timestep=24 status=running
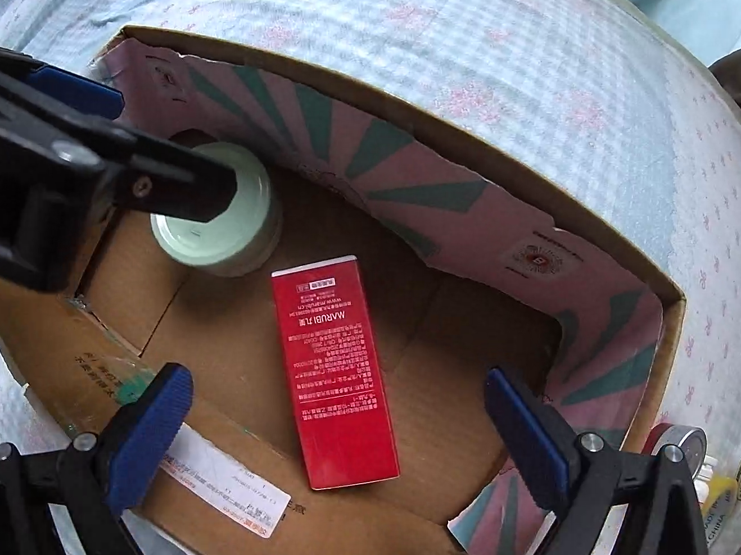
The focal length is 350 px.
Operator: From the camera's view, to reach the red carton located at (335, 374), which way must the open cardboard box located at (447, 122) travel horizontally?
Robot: left
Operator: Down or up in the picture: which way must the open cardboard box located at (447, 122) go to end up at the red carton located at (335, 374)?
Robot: down
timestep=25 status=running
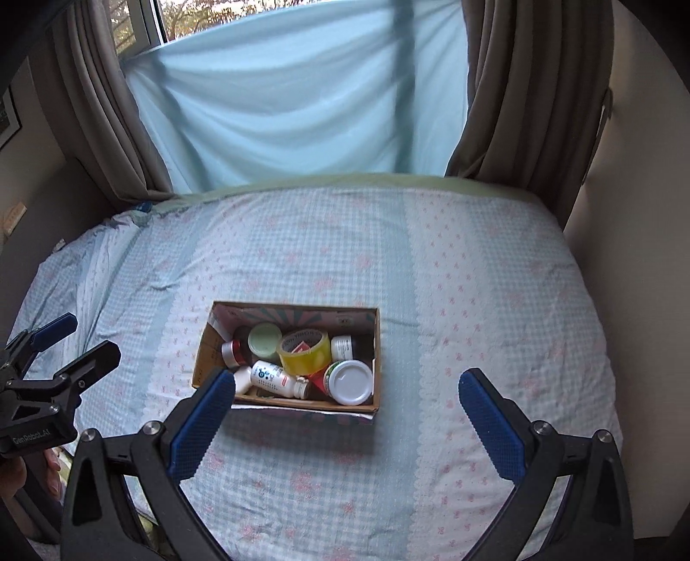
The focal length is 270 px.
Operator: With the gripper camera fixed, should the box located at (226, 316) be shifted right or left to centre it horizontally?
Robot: right
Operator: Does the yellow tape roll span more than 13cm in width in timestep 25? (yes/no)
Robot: no
